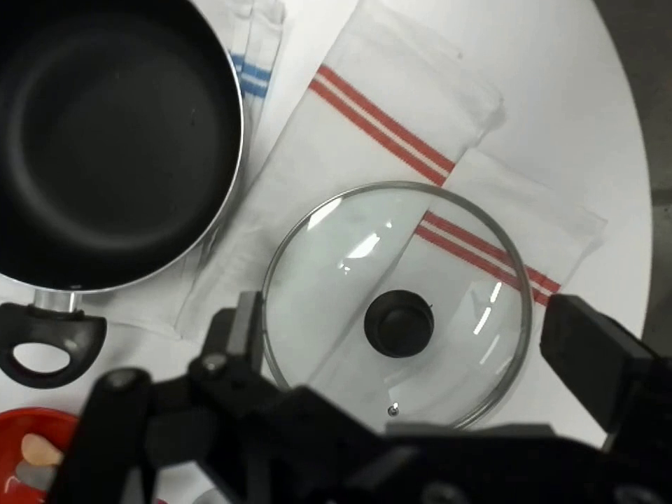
Q1. Please compare the surface at <358, 458> and the surface at <166, 219> and say which is nearer to the camera. Reply in plain English.
A1. The surface at <358, 458> is closest.

Q2. the depth at the surface at <32, 477>? Round it. Reply in plain English.
A2. 0.47 metres or so.

Q3. Verify: the surface at <194, 456> has smaller depth from the camera than the surface at <134, 170>.
A3. Yes.

Q4. depth of the surface at <402, 318>
Round it. Reply in plain English.
A4. It's 0.45 metres away.

